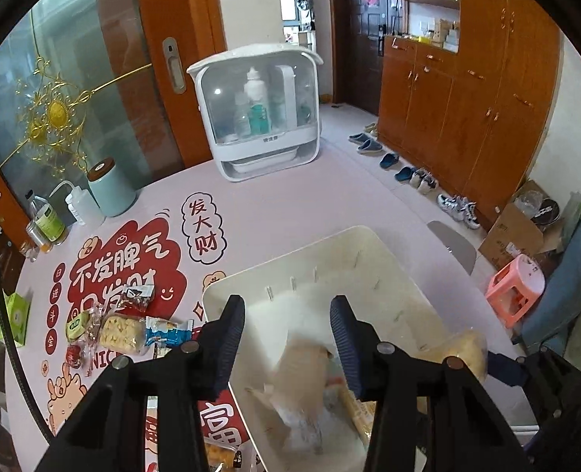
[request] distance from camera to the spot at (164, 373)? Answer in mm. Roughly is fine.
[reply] 59 millimetres.
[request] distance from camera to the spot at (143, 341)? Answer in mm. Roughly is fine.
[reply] 296 millimetres.
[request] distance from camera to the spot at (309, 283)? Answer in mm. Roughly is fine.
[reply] 364 millimetres.
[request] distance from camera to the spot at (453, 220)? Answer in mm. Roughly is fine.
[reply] 1395 millimetres.
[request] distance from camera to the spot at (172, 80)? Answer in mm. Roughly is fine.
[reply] 458 millimetres.
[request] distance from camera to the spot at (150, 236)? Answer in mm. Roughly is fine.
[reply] 462 millimetres.
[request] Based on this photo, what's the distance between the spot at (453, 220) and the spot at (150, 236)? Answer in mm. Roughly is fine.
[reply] 1716 millimetres.
